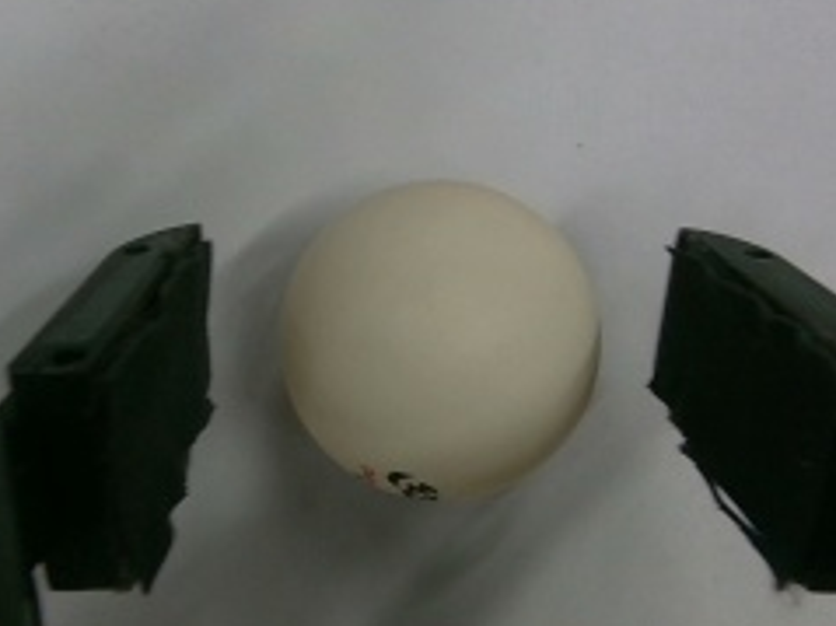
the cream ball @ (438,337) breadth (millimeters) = 37
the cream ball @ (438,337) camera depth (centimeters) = 8.1
